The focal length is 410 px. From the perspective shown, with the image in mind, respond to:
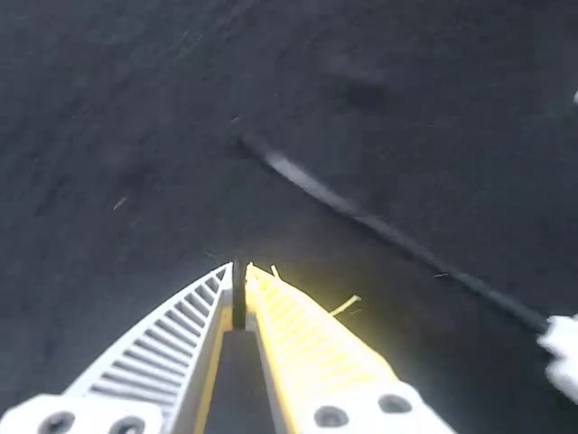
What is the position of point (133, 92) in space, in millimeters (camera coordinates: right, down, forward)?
(-57, -47, 162)

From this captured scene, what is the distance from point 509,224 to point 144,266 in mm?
126

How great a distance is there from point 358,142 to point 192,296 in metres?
0.082

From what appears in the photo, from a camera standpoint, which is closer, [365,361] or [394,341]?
[365,361]

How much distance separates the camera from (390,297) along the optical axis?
13.6 cm

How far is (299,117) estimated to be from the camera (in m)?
0.155

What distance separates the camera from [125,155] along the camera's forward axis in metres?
0.156

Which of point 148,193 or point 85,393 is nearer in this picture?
point 85,393

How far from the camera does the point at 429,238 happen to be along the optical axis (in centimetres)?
14.0

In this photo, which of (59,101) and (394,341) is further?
(59,101)

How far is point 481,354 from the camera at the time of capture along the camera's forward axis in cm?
13.0

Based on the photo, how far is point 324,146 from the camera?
0.151 m

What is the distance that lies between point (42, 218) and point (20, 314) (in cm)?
3.4

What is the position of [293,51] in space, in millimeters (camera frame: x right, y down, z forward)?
(6, -63, 163)

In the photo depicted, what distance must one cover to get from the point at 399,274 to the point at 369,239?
0.050ft

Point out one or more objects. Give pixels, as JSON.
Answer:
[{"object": "black cable", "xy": [361, 212]}]

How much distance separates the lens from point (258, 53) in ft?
0.536

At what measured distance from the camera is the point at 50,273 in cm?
14.6
